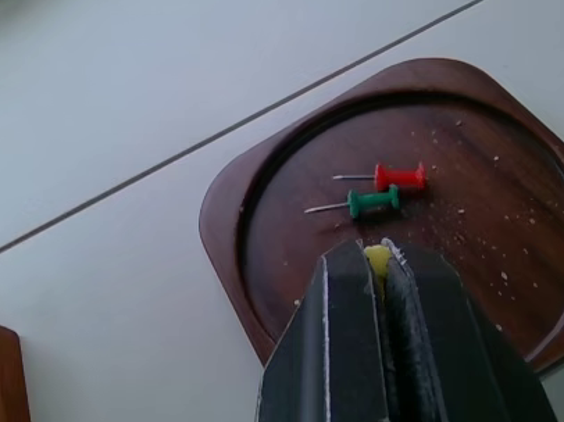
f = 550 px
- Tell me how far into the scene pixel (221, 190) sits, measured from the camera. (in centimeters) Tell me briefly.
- Close to 20.8 cm.
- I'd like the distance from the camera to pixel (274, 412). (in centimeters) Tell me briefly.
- Around 6.3 cm.
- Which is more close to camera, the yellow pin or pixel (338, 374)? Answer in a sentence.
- Pixel (338, 374) sits closer.
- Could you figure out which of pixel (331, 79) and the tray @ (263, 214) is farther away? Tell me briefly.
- pixel (331, 79)
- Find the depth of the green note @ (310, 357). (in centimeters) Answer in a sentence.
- I'd need a view that shows the green note, and this one doesn't.
